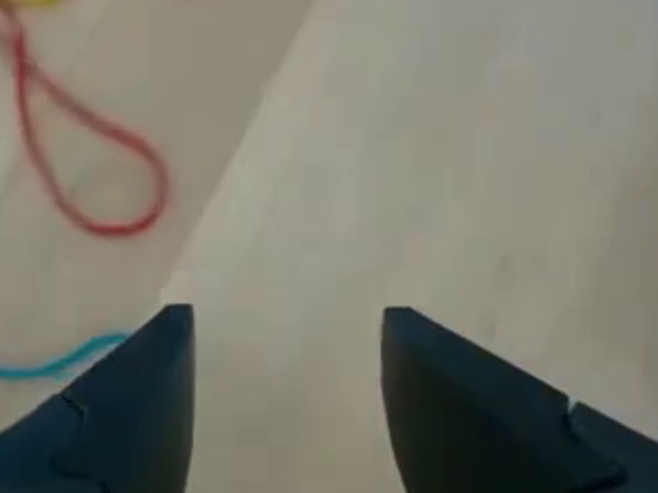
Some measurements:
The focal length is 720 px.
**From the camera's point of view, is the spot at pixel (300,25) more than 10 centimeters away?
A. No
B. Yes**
B

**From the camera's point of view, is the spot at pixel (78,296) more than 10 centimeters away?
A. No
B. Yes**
B

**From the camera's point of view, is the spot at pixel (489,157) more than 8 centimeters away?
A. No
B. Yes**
B

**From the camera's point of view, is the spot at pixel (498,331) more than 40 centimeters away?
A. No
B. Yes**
A

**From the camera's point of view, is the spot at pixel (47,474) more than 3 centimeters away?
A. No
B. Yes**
B

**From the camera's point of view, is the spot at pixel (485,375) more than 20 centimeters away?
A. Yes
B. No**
B

